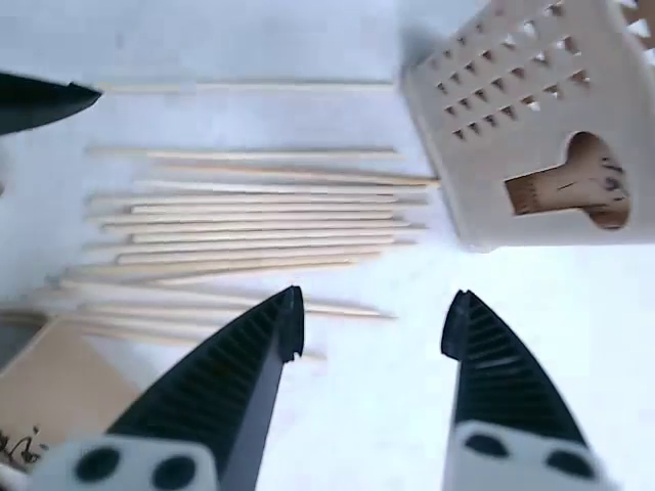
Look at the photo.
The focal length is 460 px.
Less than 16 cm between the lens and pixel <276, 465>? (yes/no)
No.
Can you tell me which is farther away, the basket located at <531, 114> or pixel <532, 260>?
pixel <532, 260>
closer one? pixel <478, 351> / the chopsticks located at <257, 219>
pixel <478, 351>
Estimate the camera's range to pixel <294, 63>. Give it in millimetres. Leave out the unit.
307
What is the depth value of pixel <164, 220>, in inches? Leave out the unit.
11.1
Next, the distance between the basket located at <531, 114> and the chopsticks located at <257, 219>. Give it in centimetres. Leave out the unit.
16.9
